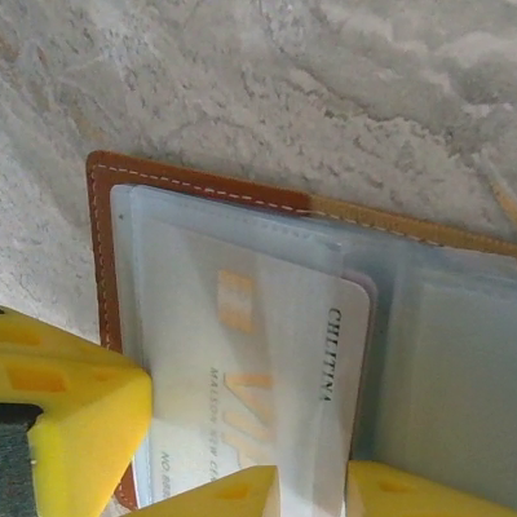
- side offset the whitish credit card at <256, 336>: 1 cm to the left.
